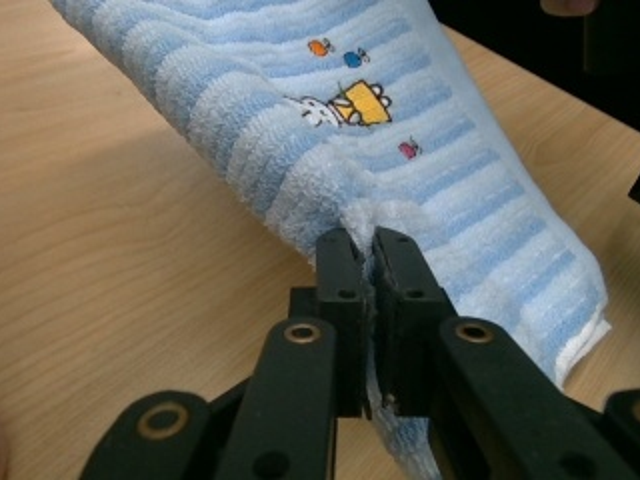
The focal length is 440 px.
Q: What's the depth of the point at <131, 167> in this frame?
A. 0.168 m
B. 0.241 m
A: B.
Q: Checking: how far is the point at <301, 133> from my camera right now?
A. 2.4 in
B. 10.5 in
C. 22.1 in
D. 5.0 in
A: D.
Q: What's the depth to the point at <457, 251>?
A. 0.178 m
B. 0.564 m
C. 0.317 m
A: A.
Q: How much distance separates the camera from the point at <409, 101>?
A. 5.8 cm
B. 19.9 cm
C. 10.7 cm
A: B.
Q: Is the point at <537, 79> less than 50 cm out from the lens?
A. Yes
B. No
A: A.
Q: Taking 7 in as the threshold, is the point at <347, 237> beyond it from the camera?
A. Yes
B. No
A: B.
